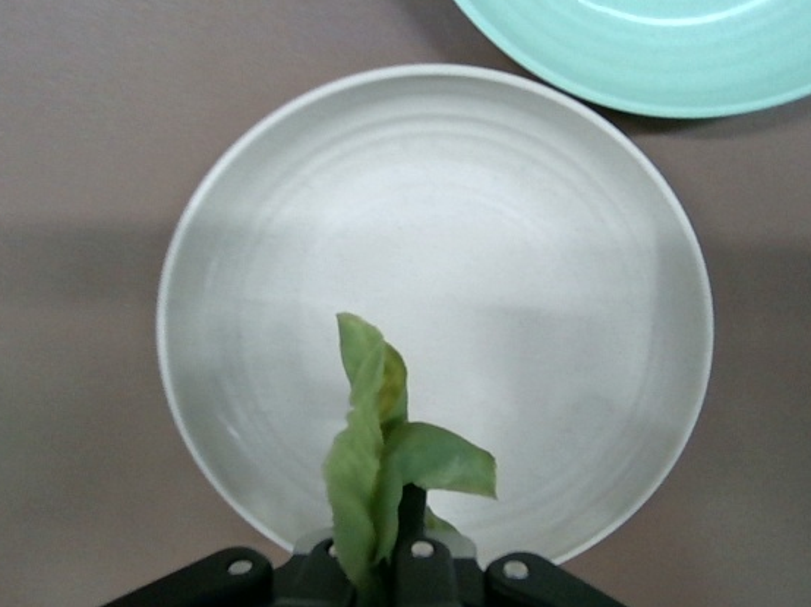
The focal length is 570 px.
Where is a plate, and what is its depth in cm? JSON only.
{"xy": [543, 246], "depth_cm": 20.8}
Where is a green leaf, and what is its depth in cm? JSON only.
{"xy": [369, 452], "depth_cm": 12.1}
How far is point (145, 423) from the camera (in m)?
0.244
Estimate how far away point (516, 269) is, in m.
0.212
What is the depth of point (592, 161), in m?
0.193
